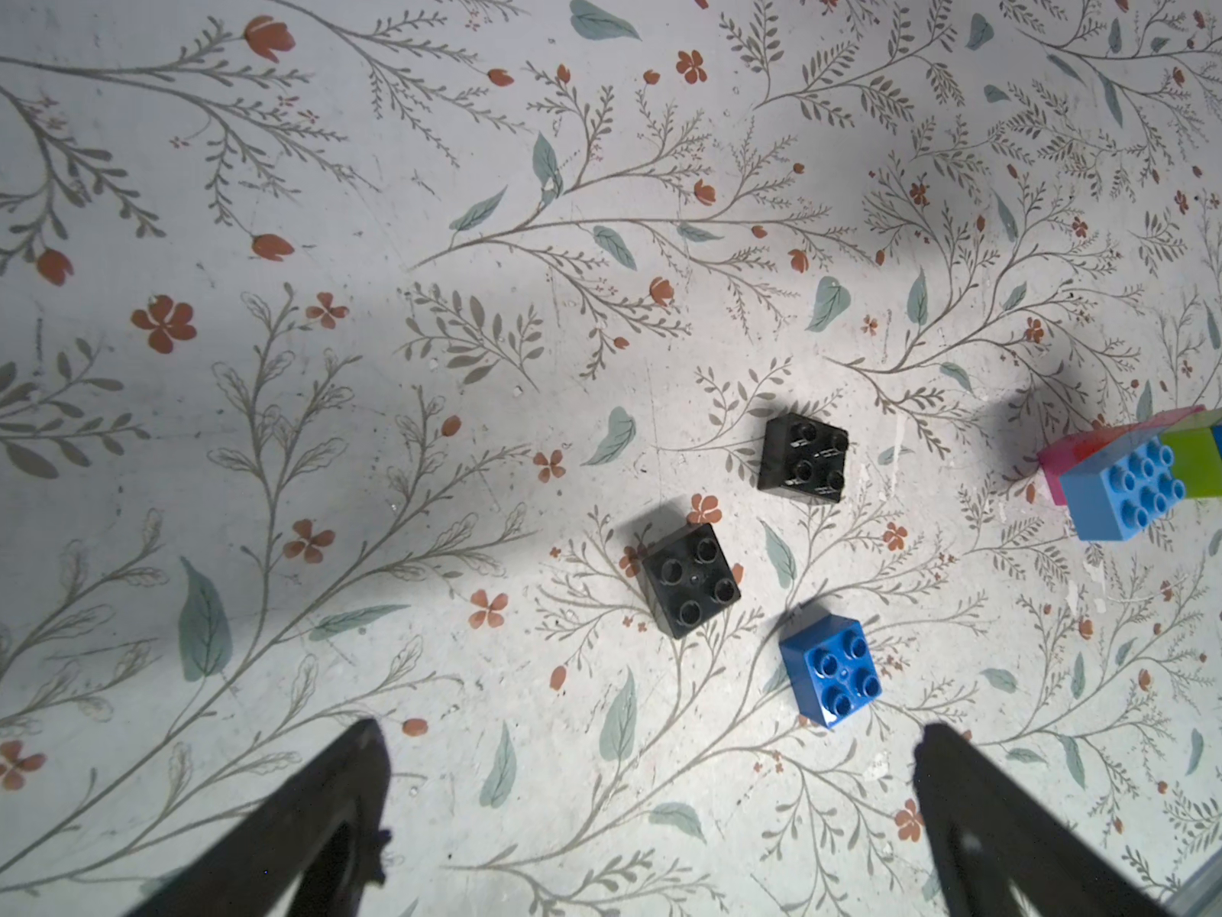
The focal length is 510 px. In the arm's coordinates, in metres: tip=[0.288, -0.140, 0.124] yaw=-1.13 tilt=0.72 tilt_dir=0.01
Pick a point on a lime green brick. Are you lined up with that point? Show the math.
Lime green brick: pixel (1197, 466)
Spot straight below the gripper: (568, 651)
Error right in the picture ≈ 0.275 m
Error up in the picture ≈ 0.070 m
Picture right, in the arm's axes = (cos(yaw), sin(yaw)) = (cos(-1.13), sin(-1.13)) = (0.427, -0.904)
Picture up, in the arm's axes = (-sin(yaw), cos(yaw)) = (0.904, 0.427)
Move = error right · picture right + error up · picture up = 0.275 · (0.427, -0.904) + 0.070 · (0.904, 0.427) = (0.181, -0.219) m
Goal = tip + move = (0.288, -0.140) + (0.181, -0.219) = (0.469, -0.359) m
Distance to move = √(0.181² + (-0.219)²) = 0.284 m
Lined up (within 0.02 m)? 0.284 ≥ 0.02, so no
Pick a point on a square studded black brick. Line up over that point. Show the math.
Square studded black brick: pixel (683, 565)
Spot straight below the gripper: (568, 651)
Error right in the picture ≈ 0.039 m
Error up in the picture ≈ 0.030 m
Picture right, in the arm's axes = (cos(yaw), sin(yaw)) = (cos(-1.13), sin(-1.13)) = (0.427, -0.904)
Picture up, in the arm's axes = (-sin(yaw), cos(yaw)) = (0.904, 0.427)
Move = error right · picture right + error up · picture up = 0.039 · (0.427, -0.904) + 0.030 · (0.904, 0.427) = (0.044, -0.022) m
Goal = tip + move = (0.288, -0.140) + (0.044, -0.022) = (0.332, -0.162) m
Distance to move = √(0.044² + (-0.022)²) = 0.049 m
Lined up before the move (within 0.02 m)? 0.049 ≥ 0.02, so no
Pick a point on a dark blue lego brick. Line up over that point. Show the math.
Dark blue lego brick: pixel (826, 654)
Spot straight below the gripper: (568, 651)
Error right in the picture ≈ 0.101 m
Error up in the picture ≈ -0.004 m
Picture right, in the arm's axes = (cos(yaw), sin(yaw)) = (cos(-1.13), sin(-1.13)) = (0.427, -0.904)
Picture up, in the arm's axes = (-sin(yaw), cos(yaw)) = (0.904, 0.427)
Move = error right · picture right + error up · picture up = 0.101 · (0.427, -0.904) + (-0.004) · (0.904, 0.427) = (0.040, -0.093) m
Goal = tip + move = (0.288, -0.140) + (0.040, -0.093) = (0.328, -0.233) m
Distance to move = √(0.040² + (-0.093)²) = 0.101 m
Lined up before the move (within 0.02 m)? 0.101 ≥ 0.02, so no
